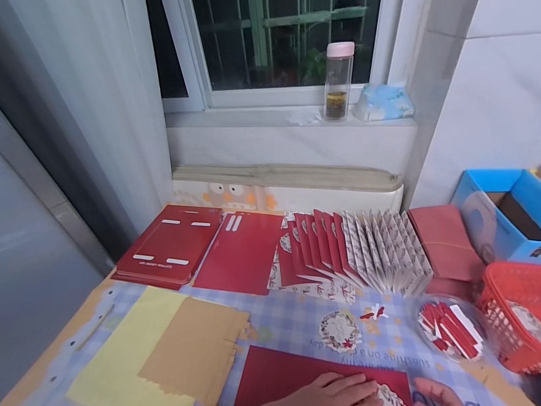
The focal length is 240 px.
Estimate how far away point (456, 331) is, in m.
0.400
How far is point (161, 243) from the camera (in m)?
0.648
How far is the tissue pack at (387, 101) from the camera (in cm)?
64.8
